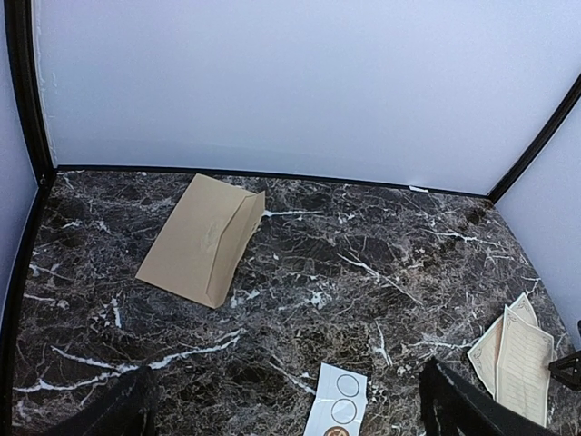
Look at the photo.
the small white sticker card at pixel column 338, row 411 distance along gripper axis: 0.136 m
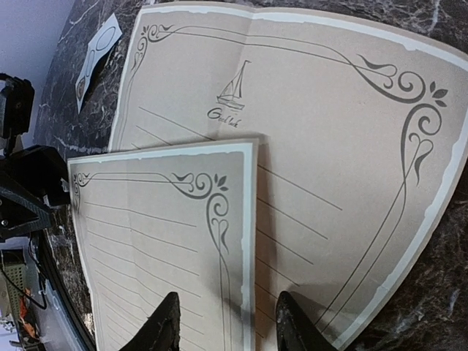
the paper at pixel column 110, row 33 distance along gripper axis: 0.206 m
